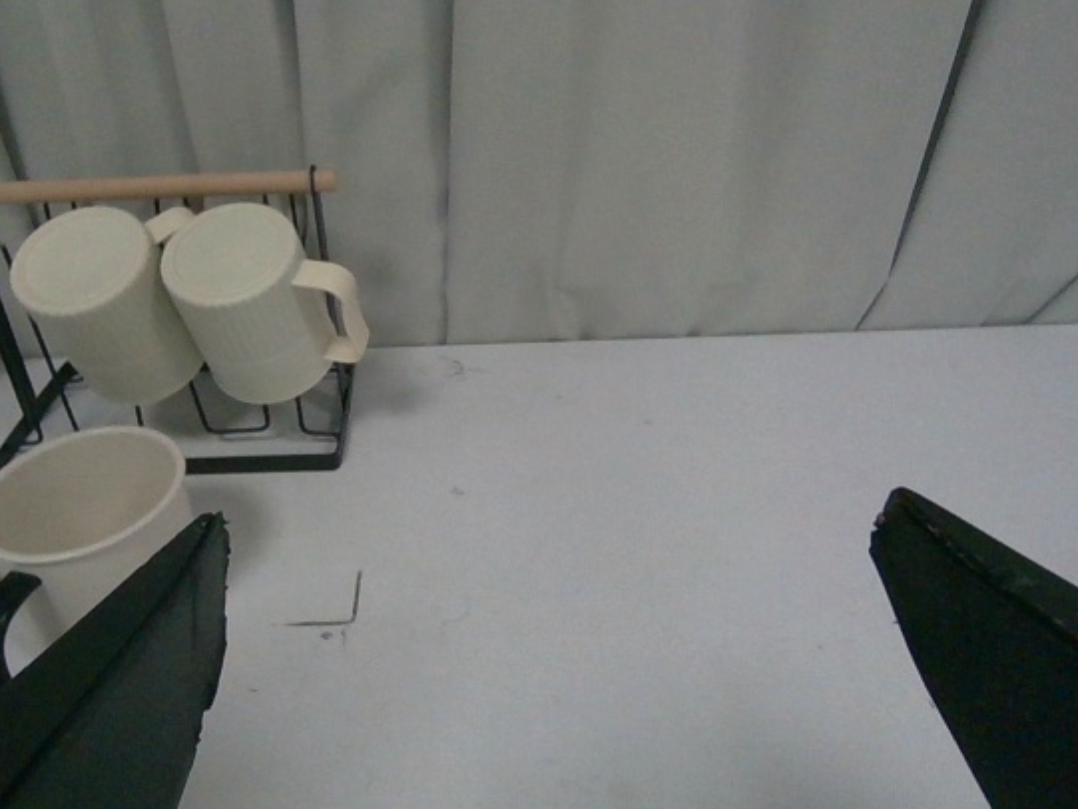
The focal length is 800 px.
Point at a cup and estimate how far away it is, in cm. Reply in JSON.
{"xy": [76, 519], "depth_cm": 41.8}
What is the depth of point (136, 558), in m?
0.350
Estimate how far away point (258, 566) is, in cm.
44.4
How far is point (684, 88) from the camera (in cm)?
51.2
